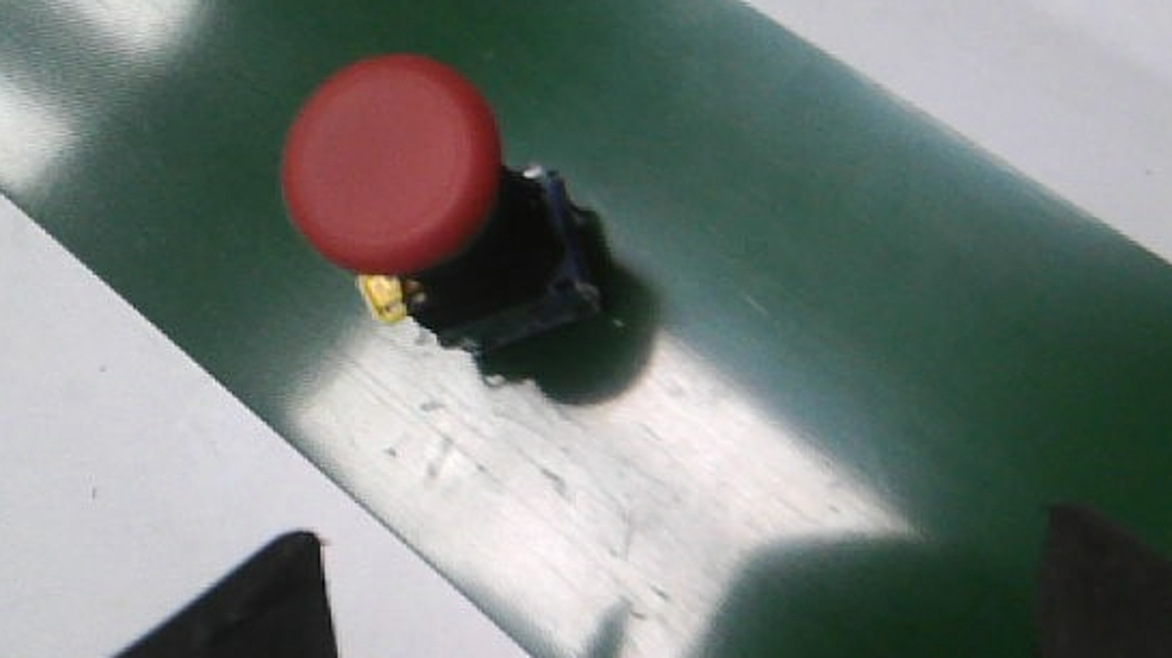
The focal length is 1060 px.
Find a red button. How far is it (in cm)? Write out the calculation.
Pixel: (392, 149)
Edges: (391, 56), (391, 274)
Size in pixels = 274 - 56 = 218 px
Actual size ~ 3.5 cm
Distance from the camera = focal length * actual size / size in pixels = 1060 * 3.5 / 218 = 17.0 cm
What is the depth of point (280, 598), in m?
0.100
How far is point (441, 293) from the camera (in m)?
0.192
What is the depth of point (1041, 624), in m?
0.116
